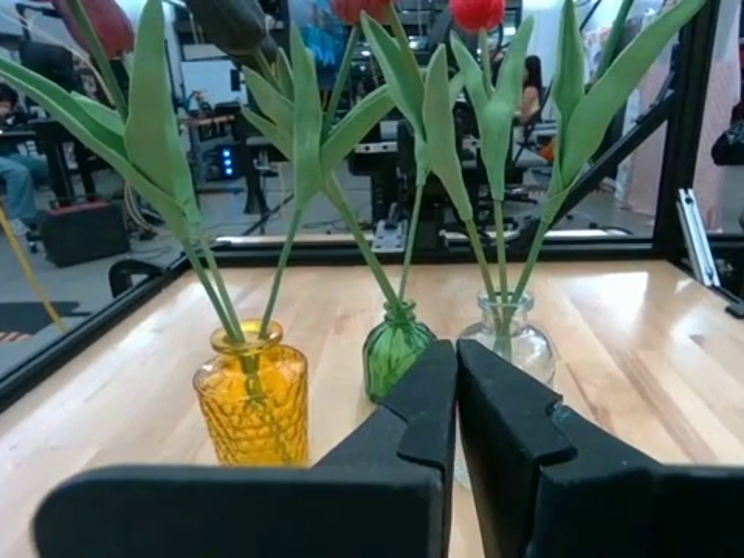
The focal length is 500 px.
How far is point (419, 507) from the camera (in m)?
0.035
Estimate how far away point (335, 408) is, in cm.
42.3
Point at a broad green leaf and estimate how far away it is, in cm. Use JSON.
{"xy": [375, 106], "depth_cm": 29.1}
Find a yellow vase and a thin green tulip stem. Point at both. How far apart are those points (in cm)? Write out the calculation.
Yellow vase: at (251, 382), depth: about 31.7 cm
Thin green tulip stem: at (296, 219), depth: about 30.2 cm
Difference in the image plane: about 10.6 cm
Depth difference = 31.7 - 30.2 = 1.5 cm
Straight-line distance = sqrt(difference in the image plane^2 + depth difference^2) = sqrt(10.6^2 + 1.5^2) = 10.7 cm
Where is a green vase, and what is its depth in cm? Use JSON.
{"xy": [402, 335], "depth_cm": 41.1}
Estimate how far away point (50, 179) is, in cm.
394.0
